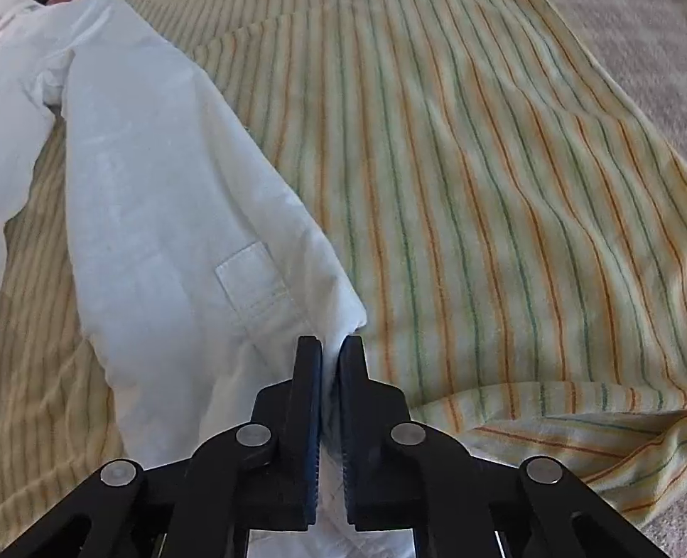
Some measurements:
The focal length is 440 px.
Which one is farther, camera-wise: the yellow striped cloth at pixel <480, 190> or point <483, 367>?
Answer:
The yellow striped cloth at pixel <480, 190> is further away.
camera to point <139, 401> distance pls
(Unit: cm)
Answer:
The camera is 13.3 cm from point <139, 401>.
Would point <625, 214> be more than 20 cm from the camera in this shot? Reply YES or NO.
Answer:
NO
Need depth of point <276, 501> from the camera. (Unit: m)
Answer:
Looks like 0.071 m.
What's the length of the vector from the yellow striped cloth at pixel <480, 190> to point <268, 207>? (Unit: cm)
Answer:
It comes to 7.6 cm.
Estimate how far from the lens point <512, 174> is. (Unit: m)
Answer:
Estimated at 0.150 m.
